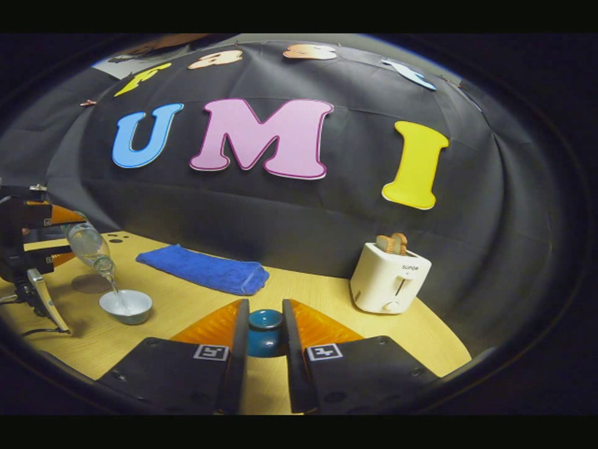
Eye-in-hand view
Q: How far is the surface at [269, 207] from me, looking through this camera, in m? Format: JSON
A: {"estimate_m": 0.55}
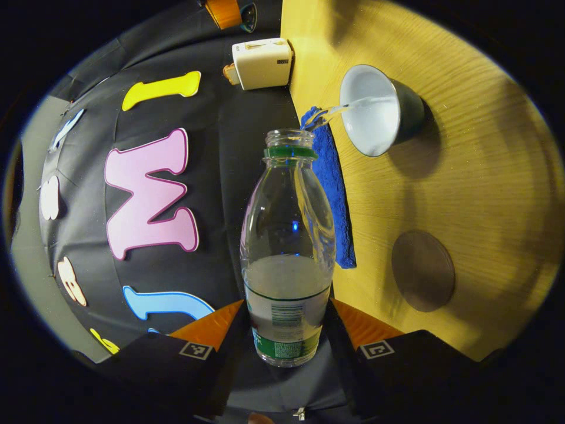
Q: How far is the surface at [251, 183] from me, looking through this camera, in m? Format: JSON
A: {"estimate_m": 0.45}
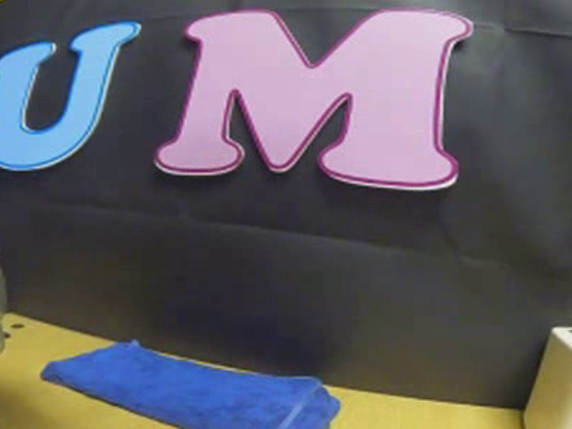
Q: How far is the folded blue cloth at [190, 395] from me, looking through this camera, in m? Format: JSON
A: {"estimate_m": 0.50}
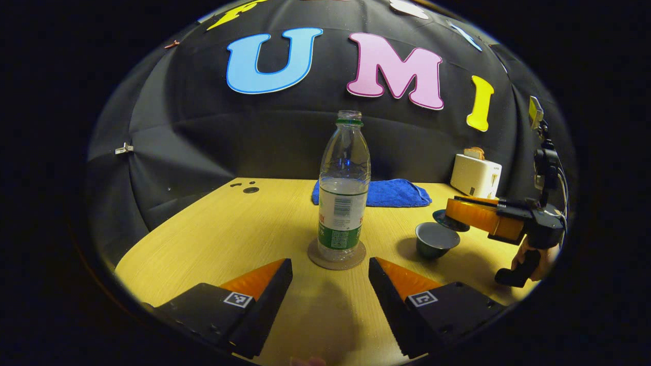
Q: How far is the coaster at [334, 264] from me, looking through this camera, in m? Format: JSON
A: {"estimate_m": 0.22}
